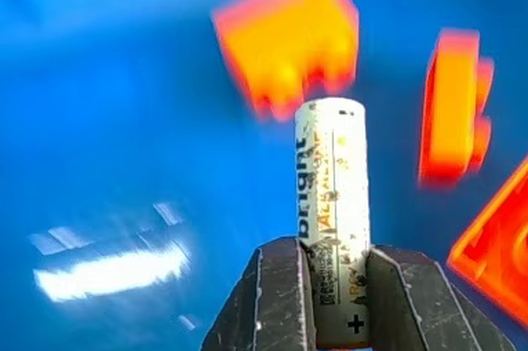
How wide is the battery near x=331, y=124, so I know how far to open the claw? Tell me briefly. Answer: The physical width of the battery near x=331, y=124 comes out to 1.4 cm.
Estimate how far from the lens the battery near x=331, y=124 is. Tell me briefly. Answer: The battery near x=331, y=124 has a depth from the camera of 10.8 cm.
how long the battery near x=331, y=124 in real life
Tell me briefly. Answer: The object referred to as the battery near x=331, y=124 is roughly 5.0 cm long.
